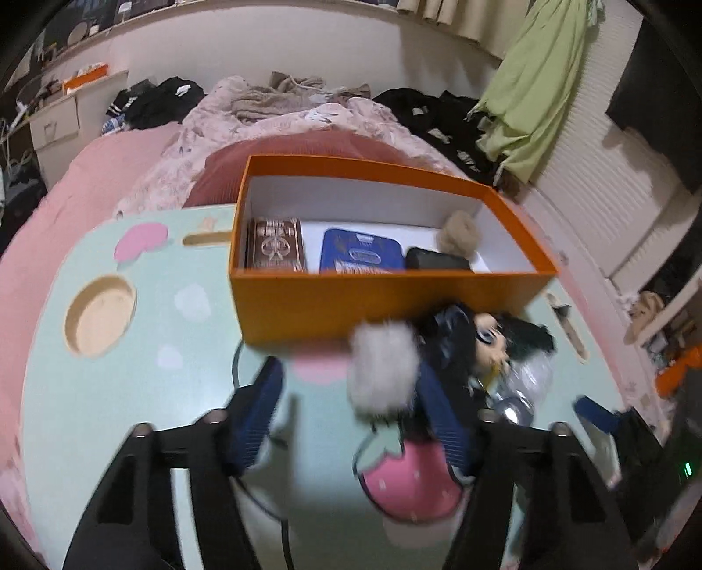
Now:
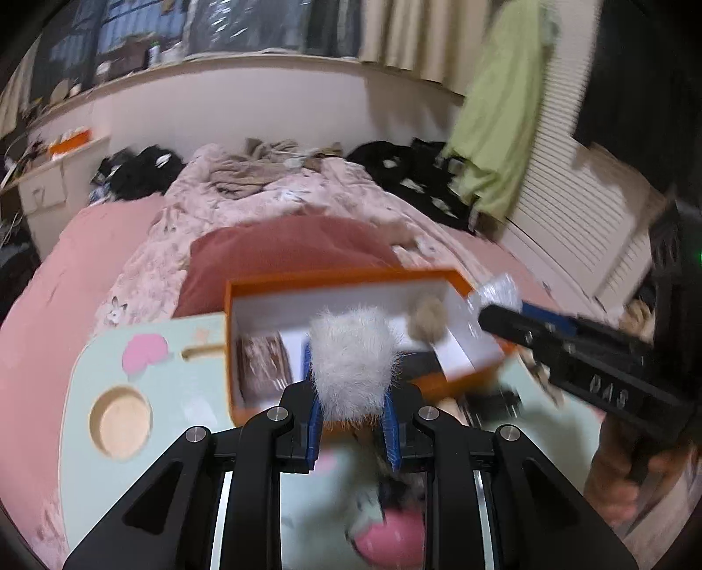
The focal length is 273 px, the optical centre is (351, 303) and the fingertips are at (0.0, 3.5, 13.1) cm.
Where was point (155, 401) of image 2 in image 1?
[142, 289]
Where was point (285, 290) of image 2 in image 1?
[311, 175]
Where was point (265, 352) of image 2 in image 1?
[280, 233]
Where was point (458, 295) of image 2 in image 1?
[493, 215]
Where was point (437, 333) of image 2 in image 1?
[470, 249]
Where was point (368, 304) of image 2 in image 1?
[397, 214]
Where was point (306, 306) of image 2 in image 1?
[330, 201]
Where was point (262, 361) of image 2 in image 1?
[275, 241]
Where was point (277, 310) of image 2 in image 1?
[297, 198]
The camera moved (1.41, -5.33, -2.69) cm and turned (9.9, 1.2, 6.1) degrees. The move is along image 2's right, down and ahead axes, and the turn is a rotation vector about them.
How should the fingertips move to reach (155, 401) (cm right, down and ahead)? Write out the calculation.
Same point in image 1: (142, 289)
Lens distortion: too large to triangulate
Estimated depth ~ 18.6 cm
Right of the camera ~ -17.6 cm
Down from the camera ~ 8.9 cm
From the fingertips = (right, down, depth) - fingertips = (-17.6, 8.9, 18.6) - (0.0, 3.5, 13.1) = (-17.6, 5.4, 5.5) cm
Would the fingertips close on that exact spot? no
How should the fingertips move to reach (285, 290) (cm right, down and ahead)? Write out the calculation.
Same point in image 1: (311, 175)
Lens distortion: too large to triangulate
Estimated depth ~ 24.6 cm
Right of the camera = (x - centre x) * depth / focal length = (285 - 351) * 24.6 / 273 = -5.9 cm
Down from the camera = (y - centre y) * depth / focal length = (290 - 303) * 24.6 / 273 = -1.2 cm
From the fingertips = (right, down, depth) - fingertips = (-5.9, -1.2, 24.6) - (0.0, 3.5, 13.1) = (-5.9, -4.7, 11.5) cm
Would the fingertips close on that exact spot? no
